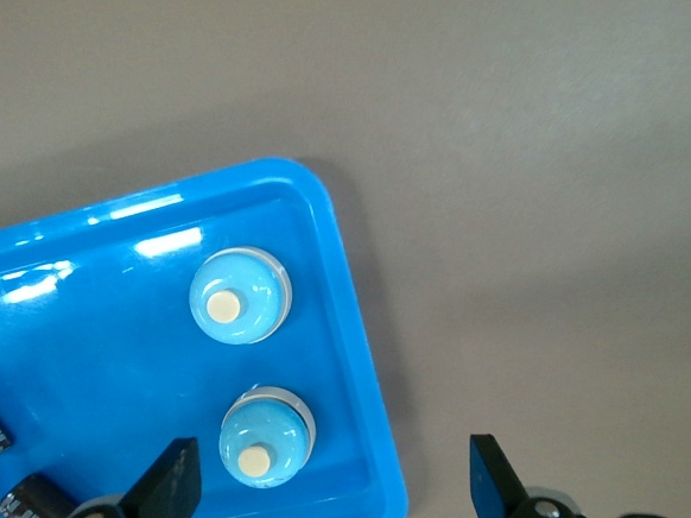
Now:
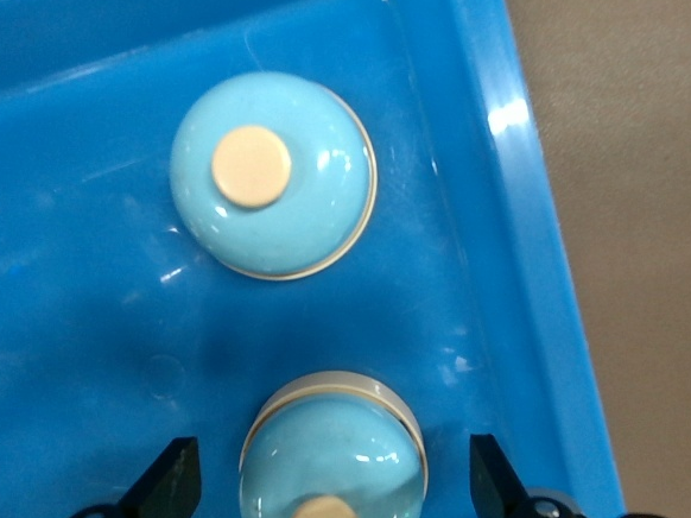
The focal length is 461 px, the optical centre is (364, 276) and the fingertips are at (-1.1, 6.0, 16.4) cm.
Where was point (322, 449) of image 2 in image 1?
[256, 424]
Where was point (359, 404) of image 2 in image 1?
[275, 404]
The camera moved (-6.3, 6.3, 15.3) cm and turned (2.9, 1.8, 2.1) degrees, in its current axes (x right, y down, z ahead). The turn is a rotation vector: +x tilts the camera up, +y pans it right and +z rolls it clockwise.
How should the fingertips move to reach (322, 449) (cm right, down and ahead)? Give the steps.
Match in image 1: (256, 424)
Lens distortion: small
Without the rotation = (256, 424) rotated by (-2.9, -1.8, -2.1) degrees = (245, 456)
Shift in x = 245 - 322 = -77 px
Pixels from centre = 245 - 364 = -119 px
Depth = (focal length × move right - pixels from centre × move ahead) / shift = (461 × (-6.3) - (-119) × 15.3) / (-77) = (-2904.3 - (-1820.7)) / (-77) = -1083.6 / (-77) = 14.1 cm
Right of the camera = (x - centre x) × depth / focal length = (322 - 364) × 14.1 / 461 = -1.3 cm
Down from the camera = (y - centre y) × depth / focal length = (449 - 276) × 14.1 / 461 = 5.3 cm
From the fingertips = (right, down, depth) - fingertips = (-1.3, 5.3, 14.1) - (-1.1, 6.0, 16.4) = (-0.2, -0.7, -2.3) cm
If I closed now, would that point be between the fingertips? yes
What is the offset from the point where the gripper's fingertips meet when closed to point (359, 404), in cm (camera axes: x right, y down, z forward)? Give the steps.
Match in image 1: (275, 404)
Lens distortion: small
Without the rotation = (275, 404) rotated by (-2.9, -1.8, -2.1) degrees = (264, 434)
Shift in x = 264 - 359 = -95 px
Pixels from centre = 264 - 364 = -100 px
Depth = (focal length × move right - pixels from centre × move ahead) / shift = (461 × (-6.3) - (-100) × 15.3) / (-95) = (-2904.3 - (-1530)) / (-95) = -1374.3 / (-95) = 14.5 cm
Right of the camera = (x - centre x) × depth / focal length = (359 - 364) × 14.5 / 461 = -0.2 cm
Down from the camera = (y - centre y) × depth / focal length = (404 - 276) × 14.5 / 461 = 4.0 cm
From the fingertips = (right, down, depth) - fingertips = (-0.2, 4.0, 14.5) - (-1.1, 6.0, 16.4) = (0.9, -2.0, -1.9) cm
If I closed now, would that point be between the fingertips? no
